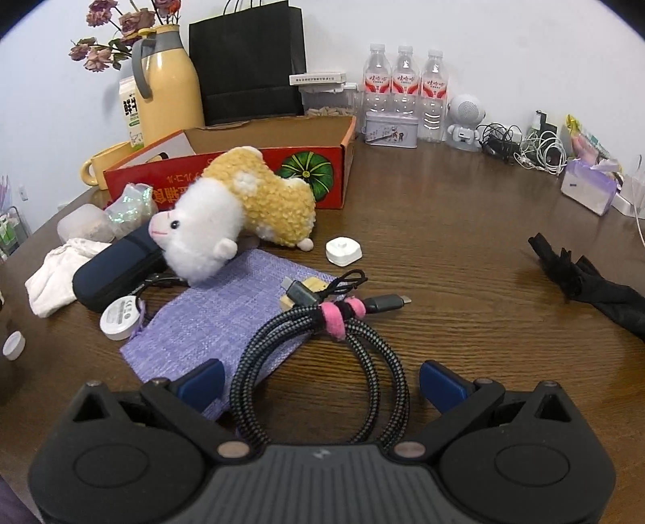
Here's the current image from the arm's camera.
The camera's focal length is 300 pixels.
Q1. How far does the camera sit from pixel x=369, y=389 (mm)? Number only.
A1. 147

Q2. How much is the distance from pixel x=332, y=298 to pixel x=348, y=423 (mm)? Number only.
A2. 75

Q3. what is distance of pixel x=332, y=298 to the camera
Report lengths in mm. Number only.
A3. 181

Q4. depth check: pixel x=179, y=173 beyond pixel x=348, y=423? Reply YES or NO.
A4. YES

